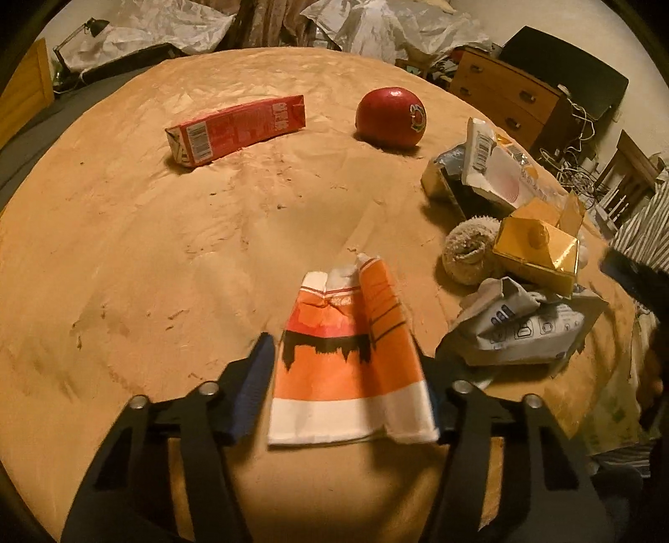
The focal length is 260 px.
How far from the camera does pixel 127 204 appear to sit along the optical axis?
0.138m

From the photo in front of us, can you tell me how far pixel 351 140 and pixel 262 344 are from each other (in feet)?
0.685

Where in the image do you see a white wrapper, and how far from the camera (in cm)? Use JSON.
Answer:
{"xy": [497, 166], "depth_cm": 14.4}

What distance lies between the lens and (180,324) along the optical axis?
103 millimetres

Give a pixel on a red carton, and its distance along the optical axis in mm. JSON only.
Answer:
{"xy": [234, 129], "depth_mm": 175}

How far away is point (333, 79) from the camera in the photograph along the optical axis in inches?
17.33

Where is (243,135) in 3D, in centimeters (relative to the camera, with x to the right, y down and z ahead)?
(-8.0, -11.9, 18.4)

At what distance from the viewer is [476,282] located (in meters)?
0.148

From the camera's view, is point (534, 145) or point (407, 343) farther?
point (534, 145)

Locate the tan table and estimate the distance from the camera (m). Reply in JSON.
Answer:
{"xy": [167, 259], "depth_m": 0.120}

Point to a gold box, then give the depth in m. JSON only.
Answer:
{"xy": [539, 250], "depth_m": 0.101}

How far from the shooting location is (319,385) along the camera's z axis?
10.0 cm

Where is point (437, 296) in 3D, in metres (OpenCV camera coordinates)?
(0.060, 0.012, 0.146)

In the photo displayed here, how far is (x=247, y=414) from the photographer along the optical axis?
74 millimetres

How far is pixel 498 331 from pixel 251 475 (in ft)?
0.402

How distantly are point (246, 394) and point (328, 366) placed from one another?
40 mm

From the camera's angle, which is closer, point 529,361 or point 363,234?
point 529,361

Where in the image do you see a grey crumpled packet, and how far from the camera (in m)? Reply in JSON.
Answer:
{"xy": [522, 326], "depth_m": 0.102}

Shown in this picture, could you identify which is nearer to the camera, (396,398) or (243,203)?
(396,398)

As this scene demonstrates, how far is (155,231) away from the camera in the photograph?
12.9 cm

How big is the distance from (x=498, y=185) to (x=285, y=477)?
0.687ft

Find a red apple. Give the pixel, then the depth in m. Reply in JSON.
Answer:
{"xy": [391, 117], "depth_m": 0.201}

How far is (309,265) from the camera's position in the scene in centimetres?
13.7
